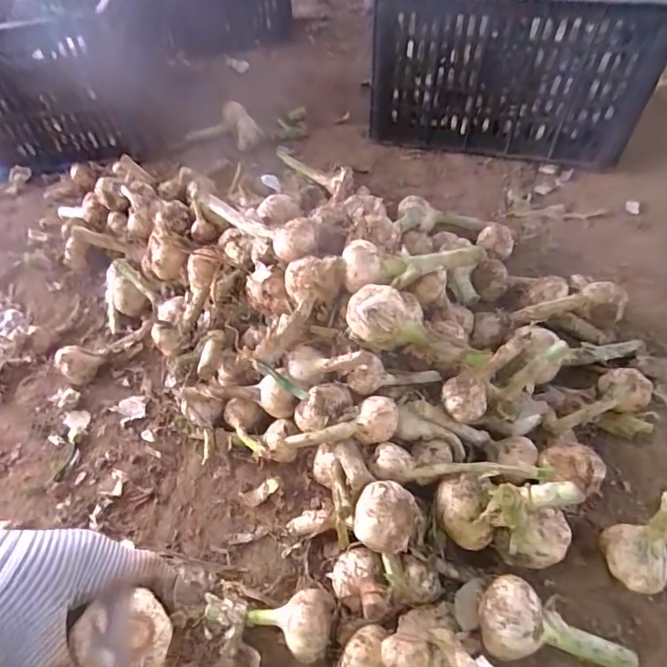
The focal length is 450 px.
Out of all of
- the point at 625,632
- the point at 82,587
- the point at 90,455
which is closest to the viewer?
the point at 82,587

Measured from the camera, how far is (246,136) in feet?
2.870

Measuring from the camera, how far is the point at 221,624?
357 millimetres

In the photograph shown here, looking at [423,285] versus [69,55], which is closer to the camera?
[423,285]

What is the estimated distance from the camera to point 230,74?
116.5cm

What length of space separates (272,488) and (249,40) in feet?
3.985

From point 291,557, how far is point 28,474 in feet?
1.011

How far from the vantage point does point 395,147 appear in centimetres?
87.3

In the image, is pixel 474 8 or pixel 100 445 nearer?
pixel 100 445

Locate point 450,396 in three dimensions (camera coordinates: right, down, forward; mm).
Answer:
(105, 60, 408)

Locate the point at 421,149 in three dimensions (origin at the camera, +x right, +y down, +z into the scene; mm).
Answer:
(155, -323, 862)

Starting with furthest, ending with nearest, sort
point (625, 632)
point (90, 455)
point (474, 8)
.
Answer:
point (474, 8) > point (90, 455) > point (625, 632)

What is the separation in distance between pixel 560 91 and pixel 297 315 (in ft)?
2.039

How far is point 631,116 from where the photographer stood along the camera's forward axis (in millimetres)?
771

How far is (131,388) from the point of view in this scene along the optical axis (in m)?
0.528

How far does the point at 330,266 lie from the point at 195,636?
1.181 feet

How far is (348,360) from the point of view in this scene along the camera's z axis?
0.412m

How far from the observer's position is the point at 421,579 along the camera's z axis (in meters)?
0.347

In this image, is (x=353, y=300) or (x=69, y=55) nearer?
(x=353, y=300)

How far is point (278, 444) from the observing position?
43.2 centimetres

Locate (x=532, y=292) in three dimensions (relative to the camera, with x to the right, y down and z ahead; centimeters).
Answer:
(24.1, -4.5, 56.9)

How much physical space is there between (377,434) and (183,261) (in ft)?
1.122

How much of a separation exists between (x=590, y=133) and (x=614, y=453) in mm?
540
